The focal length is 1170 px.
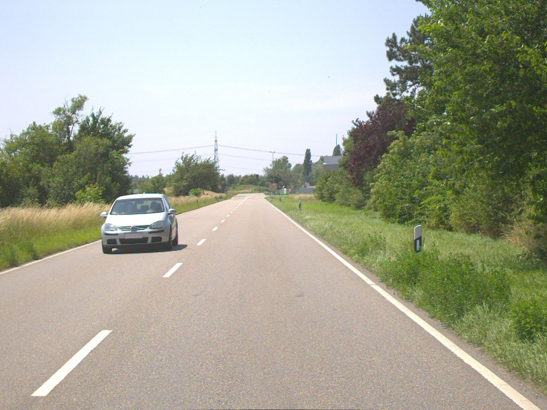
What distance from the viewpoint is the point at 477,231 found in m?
41.4

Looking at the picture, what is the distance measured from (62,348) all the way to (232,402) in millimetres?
3351

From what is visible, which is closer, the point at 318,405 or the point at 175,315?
the point at 318,405

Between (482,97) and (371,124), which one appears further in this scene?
(371,124)

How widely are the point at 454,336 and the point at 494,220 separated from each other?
24.3m

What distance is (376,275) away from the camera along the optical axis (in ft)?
68.3

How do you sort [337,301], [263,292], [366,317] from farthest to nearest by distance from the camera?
[263,292], [337,301], [366,317]

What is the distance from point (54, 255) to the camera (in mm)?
29279

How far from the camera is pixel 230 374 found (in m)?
9.76

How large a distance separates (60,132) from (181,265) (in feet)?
157

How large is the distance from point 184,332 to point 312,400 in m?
4.17

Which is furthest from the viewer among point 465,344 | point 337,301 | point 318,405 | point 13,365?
point 337,301

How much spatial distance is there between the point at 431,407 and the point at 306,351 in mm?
2960

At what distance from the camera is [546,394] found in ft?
28.6

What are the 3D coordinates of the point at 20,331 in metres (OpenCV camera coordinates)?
(-2.82, 1.40, 13.07)

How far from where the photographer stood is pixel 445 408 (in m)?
8.23

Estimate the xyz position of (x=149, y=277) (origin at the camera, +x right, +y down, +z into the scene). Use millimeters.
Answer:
(-2161, 1249, 20402)

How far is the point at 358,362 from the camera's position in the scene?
1049 centimetres

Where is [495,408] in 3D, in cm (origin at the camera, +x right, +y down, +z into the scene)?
(157, 143, 828)

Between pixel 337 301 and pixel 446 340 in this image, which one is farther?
pixel 337 301

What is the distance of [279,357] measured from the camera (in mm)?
10831

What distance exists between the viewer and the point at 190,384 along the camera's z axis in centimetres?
926

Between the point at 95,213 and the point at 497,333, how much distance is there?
40.3 meters
